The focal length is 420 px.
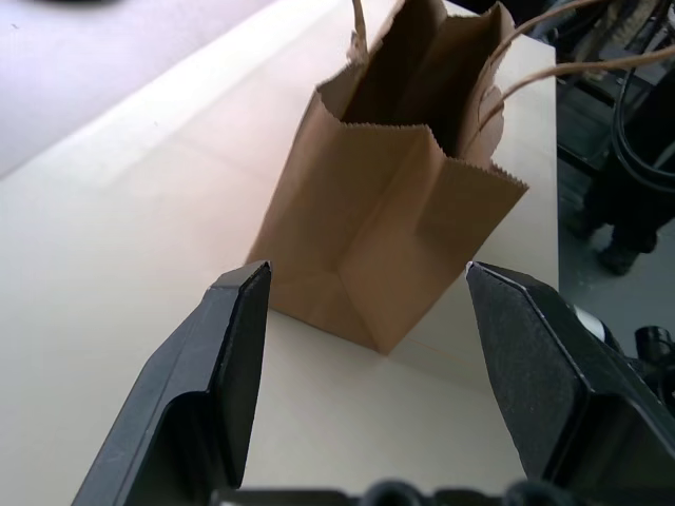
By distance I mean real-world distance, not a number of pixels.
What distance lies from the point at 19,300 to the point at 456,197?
0.216 meters

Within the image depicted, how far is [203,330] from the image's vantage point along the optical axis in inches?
2.71

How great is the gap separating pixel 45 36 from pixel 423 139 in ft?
1.123

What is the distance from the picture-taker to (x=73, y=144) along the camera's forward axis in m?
0.272

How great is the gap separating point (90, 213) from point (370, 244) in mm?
172

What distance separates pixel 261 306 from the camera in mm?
89

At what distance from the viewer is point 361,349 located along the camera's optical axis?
245 millimetres

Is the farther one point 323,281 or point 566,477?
point 323,281

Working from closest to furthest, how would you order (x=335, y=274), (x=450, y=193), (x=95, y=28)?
(x=450, y=193) → (x=335, y=274) → (x=95, y=28)

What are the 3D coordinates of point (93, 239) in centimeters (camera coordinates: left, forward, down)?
(14.0, 23.8, -1.0)

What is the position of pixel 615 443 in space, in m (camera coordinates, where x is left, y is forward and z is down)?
(-0.041, 0.060, 0.027)

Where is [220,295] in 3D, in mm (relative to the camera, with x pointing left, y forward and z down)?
(21, 76, 7)

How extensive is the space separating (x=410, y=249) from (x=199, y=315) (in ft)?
0.415

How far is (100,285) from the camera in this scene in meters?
0.225

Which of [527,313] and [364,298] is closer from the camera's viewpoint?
[527,313]

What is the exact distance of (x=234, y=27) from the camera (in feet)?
1.303

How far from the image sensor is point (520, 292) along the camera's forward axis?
3.07 inches

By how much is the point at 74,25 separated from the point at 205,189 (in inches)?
8.24

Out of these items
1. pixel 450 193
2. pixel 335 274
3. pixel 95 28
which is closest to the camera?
pixel 450 193

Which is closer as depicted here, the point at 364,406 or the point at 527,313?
the point at 527,313

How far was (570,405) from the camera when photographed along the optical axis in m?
0.061

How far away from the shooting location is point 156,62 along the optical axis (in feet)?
1.124

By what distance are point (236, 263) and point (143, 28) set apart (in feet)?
0.854
